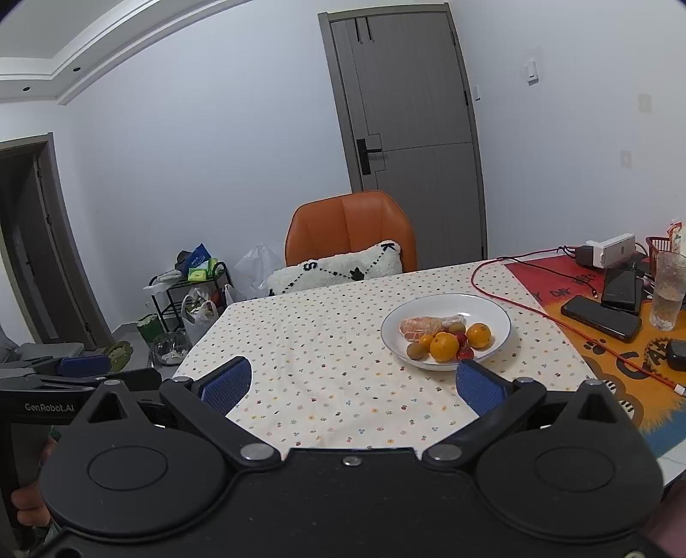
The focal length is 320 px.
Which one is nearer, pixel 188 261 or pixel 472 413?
pixel 472 413

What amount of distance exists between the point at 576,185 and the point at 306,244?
1074 millimetres

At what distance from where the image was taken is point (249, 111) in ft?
6.106

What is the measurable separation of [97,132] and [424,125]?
2645 millimetres

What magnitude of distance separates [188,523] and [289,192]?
7.171 feet

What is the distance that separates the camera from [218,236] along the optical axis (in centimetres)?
219.8

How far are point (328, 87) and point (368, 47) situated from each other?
388mm

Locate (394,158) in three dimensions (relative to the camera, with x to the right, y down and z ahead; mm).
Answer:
(276, -815, 1974)

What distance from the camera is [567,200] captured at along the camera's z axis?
1051mm

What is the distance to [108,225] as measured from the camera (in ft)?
7.079

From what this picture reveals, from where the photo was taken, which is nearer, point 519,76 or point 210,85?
point 519,76

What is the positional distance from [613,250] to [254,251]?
1.914m

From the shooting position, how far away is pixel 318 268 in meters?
1.101

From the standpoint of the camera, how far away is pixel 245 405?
44.4 cm

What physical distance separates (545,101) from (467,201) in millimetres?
1099

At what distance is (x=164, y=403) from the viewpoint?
0.075 metres

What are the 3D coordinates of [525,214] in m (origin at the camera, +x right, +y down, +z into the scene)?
(0.899, -0.354, 1.460)

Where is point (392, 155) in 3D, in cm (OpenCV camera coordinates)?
(25.8, -83.1, 196.8)

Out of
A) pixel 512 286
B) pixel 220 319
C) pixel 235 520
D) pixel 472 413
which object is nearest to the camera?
pixel 235 520

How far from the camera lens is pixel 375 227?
120.4 centimetres

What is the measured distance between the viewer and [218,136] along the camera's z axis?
1.923 meters

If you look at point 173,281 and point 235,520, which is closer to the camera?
point 235,520

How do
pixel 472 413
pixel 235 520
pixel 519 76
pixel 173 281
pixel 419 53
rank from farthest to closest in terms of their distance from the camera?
1. pixel 173 281
2. pixel 419 53
3. pixel 519 76
4. pixel 472 413
5. pixel 235 520
